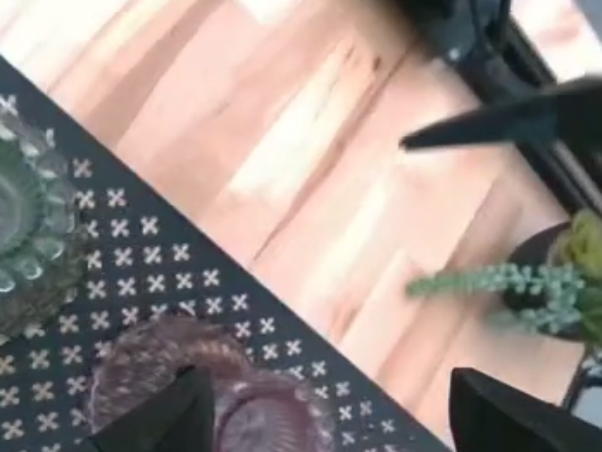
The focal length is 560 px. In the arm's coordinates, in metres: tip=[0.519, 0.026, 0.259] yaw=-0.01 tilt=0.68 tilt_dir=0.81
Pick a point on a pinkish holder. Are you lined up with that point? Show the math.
Pinkish holder: pixel (249, 432)
Where the gripper would land, going straight down: (250, 391)
Offset right in the image: about 0.001 m
Offset up in the image: about -0.011 m
Image right, in the arm's axes = (cos(yaw), sin(yaw)) = (cos(-0.01), sin(-0.01)) = (1.000, -0.010)
Image up, in the arm's axes = (-sin(yaw), cos(yaw)) = (0.010, 1.000)
Move = offset right * image right + offset up * image up = 0.001 * (1.000, -0.010) + (-0.011) * (0.010, 1.000) = (0.001, -0.011) m
New position = tip + move = (0.519, 0.026) + (0.001, -0.011) = (0.520, 0.015) m
Length of the move = sqrt(0.001^2 + (-0.011)^2) = 0.011 m
Lined up (within 0.02 m)? 0.011 < 0.02, so yes
